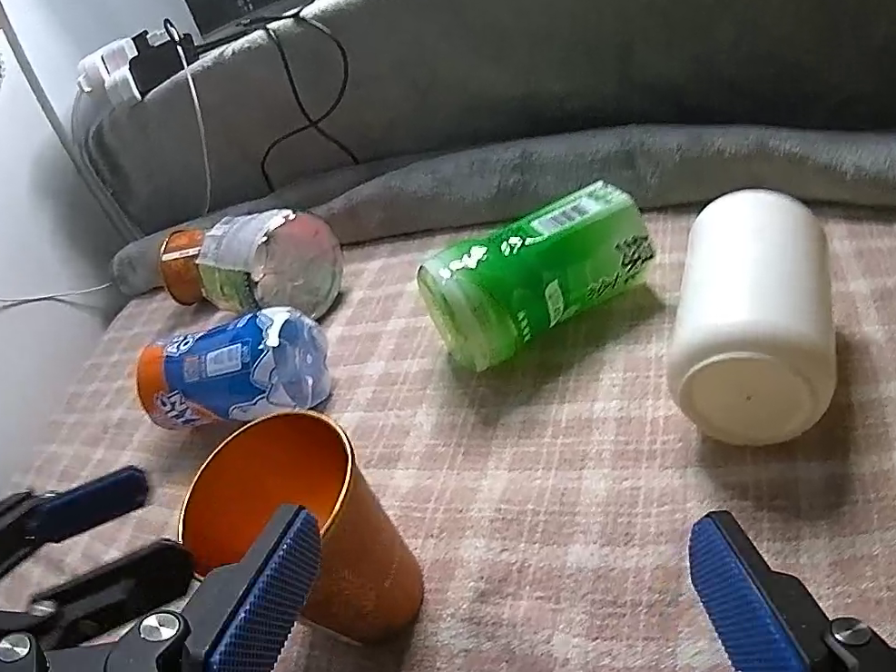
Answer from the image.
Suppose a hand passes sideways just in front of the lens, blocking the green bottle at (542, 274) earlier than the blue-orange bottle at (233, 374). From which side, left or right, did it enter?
Right.
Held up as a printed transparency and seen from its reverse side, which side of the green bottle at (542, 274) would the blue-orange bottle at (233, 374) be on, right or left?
Right.
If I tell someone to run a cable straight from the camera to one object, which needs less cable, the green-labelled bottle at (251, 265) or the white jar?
The white jar.
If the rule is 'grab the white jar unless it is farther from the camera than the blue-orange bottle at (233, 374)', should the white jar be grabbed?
Yes.
